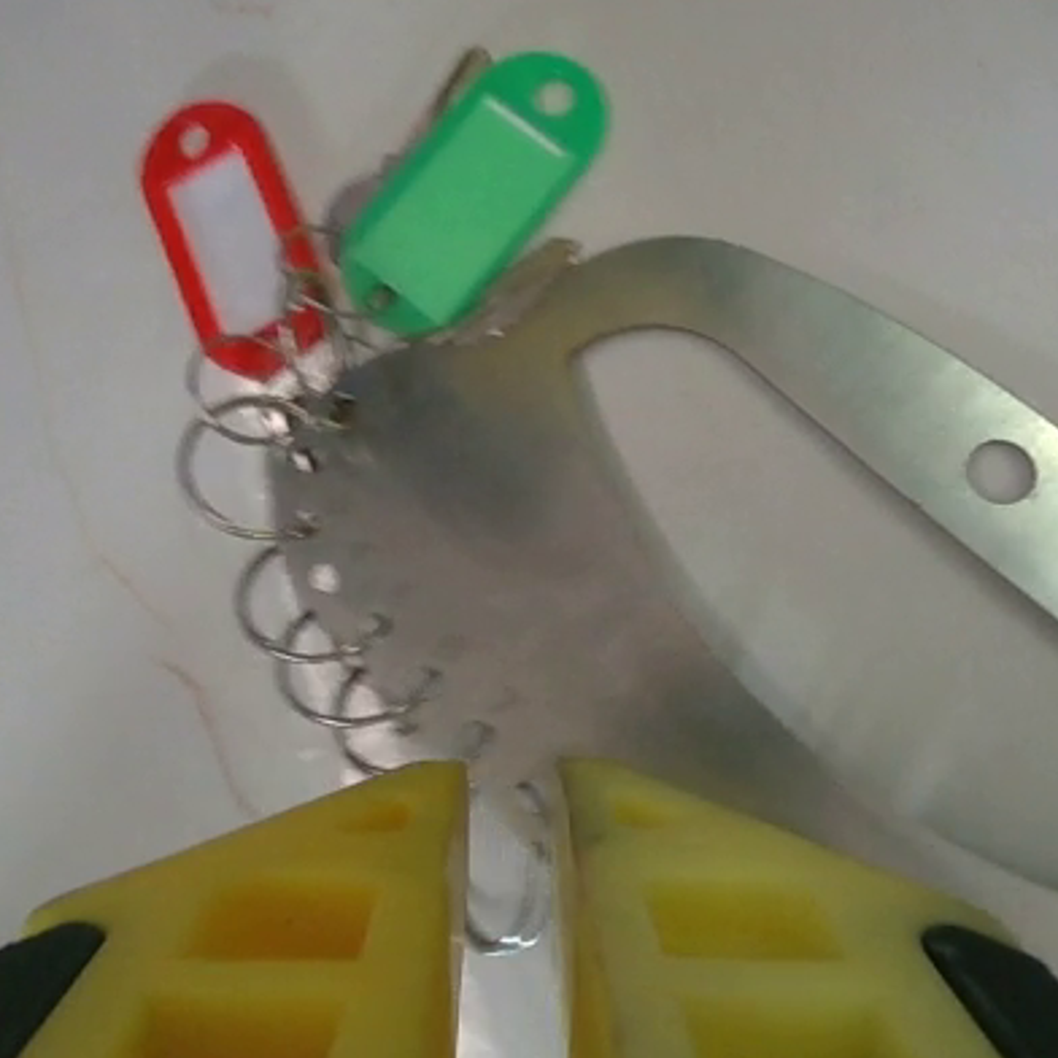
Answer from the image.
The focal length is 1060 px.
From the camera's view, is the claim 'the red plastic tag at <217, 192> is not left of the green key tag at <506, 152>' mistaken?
yes
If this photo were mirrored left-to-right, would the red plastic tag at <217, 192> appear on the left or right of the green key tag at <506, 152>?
right
